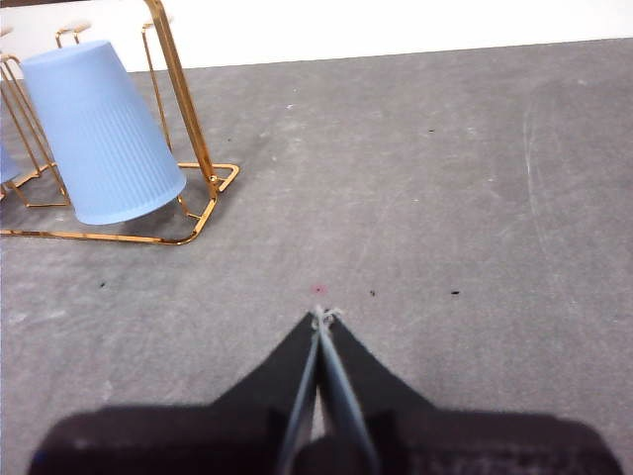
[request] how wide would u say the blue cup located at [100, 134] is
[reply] 6.6 cm
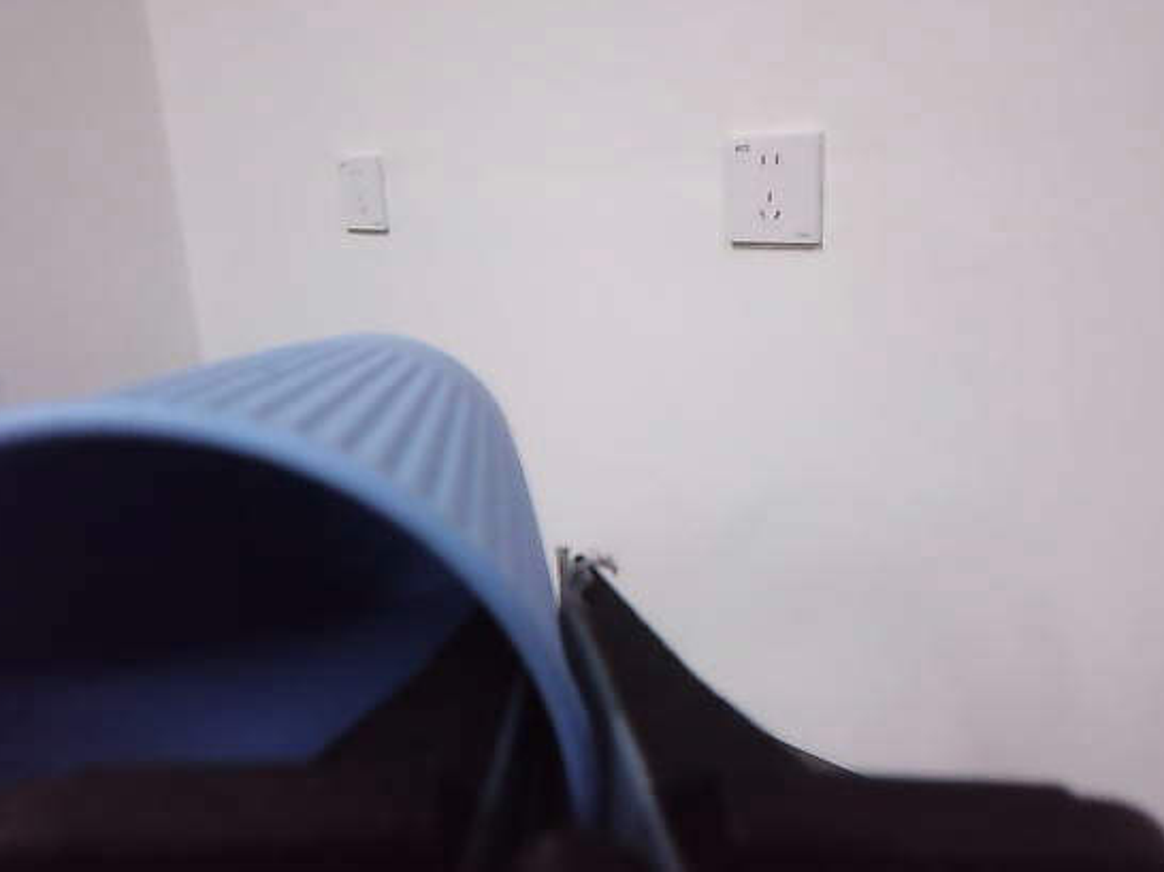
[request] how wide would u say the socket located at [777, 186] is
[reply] 7.9 cm
